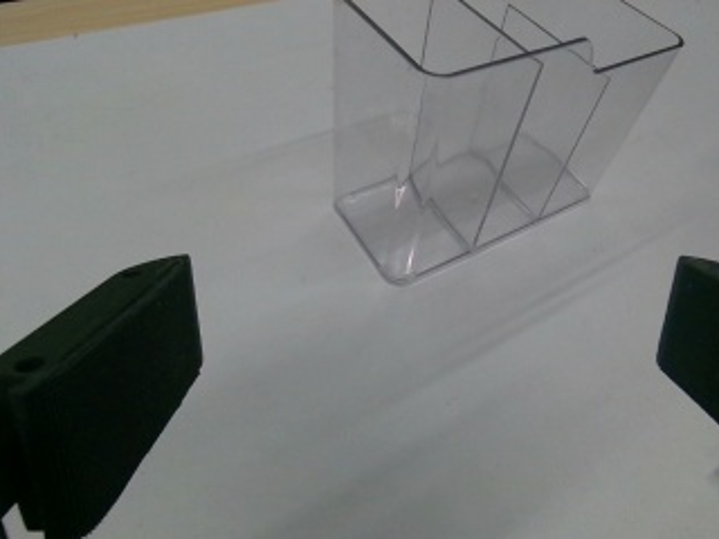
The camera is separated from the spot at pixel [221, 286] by 20.7 cm.
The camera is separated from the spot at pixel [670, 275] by 22.1 cm.
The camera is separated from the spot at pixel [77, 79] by 28.3 cm.
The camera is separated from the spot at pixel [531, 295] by 21.1 cm.
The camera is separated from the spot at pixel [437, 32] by 18.7 cm.
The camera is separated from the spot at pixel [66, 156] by 24.7 cm.
